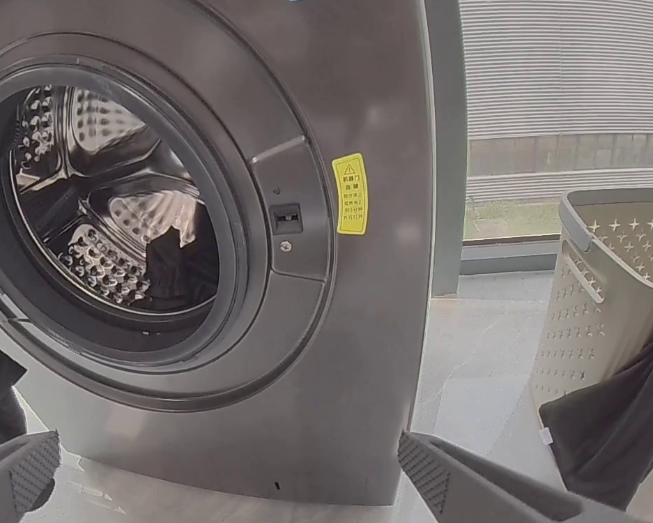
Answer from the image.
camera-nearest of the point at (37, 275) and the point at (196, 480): the point at (37, 275)
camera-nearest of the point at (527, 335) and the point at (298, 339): the point at (298, 339)
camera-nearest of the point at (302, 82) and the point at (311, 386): the point at (302, 82)
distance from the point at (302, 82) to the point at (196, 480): 55.6 centimetres
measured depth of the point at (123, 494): 48.7 centimetres
